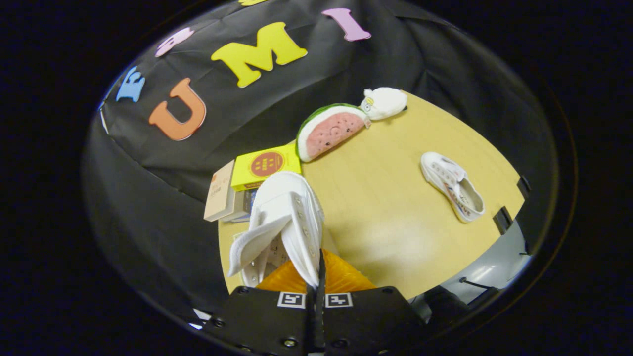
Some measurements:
**Question:** What's the camera depth reading for the smooth wooden desk at x=385, y=212? No need to be exact.
**Answer:** Approximately 374 mm

**Question:** Point x=218, y=138 is how far from the camera? No need to be exact.
**Answer:** Approximately 650 mm

**Question:** Looking at this photo, what's the depth of point x=214, y=263? No need to be exact.
**Answer:** Approximately 685 mm

